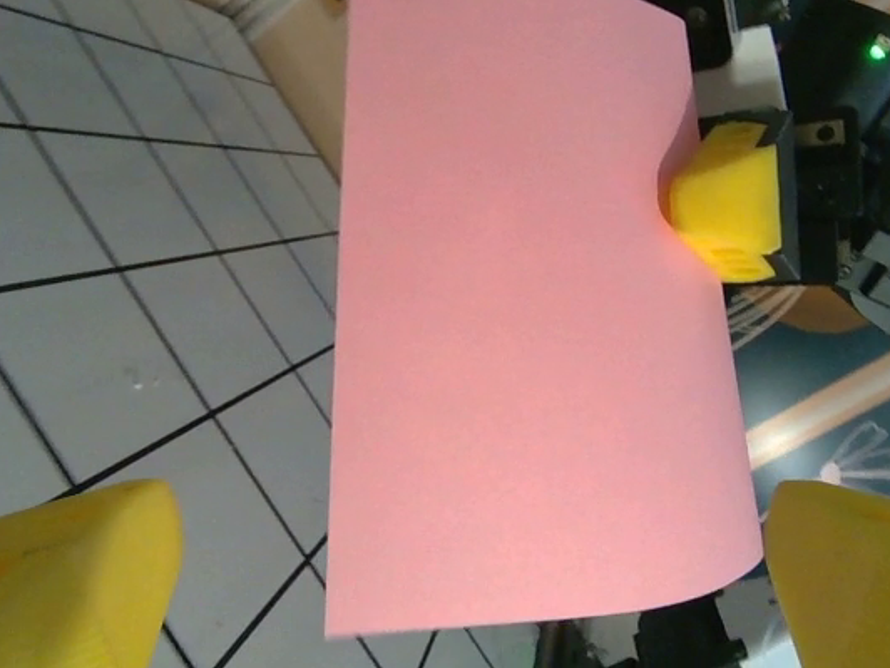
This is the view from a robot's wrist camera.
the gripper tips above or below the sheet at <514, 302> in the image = below
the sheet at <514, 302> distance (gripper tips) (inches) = 3
